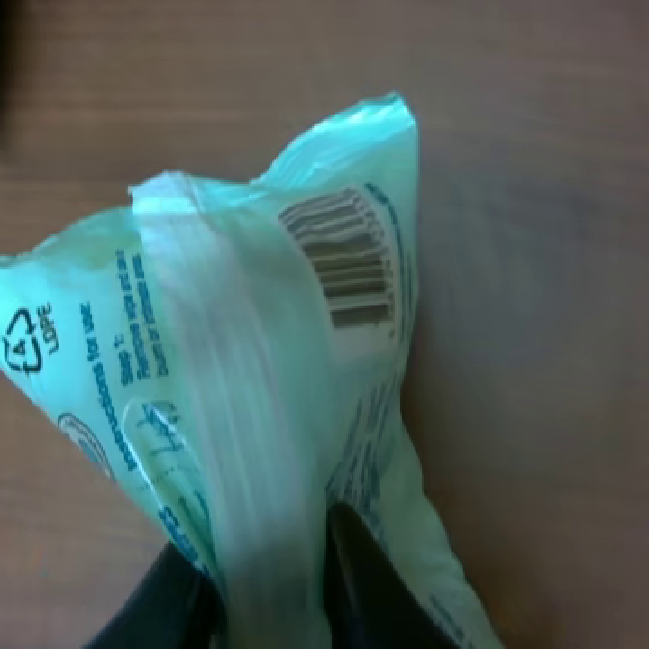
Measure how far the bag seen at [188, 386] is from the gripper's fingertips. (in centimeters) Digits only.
3.3
